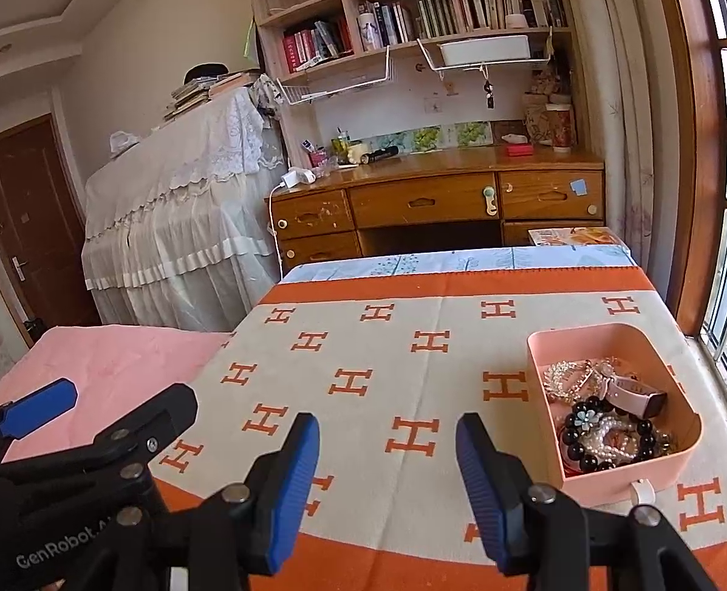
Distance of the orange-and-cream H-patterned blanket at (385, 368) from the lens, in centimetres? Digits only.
42.7

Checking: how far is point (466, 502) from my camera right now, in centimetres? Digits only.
25.2

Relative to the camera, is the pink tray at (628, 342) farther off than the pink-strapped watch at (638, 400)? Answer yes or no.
Yes

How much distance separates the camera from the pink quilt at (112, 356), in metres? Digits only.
0.959

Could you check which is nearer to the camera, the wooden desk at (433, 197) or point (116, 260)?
wooden desk at (433, 197)

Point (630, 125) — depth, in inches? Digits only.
30.1

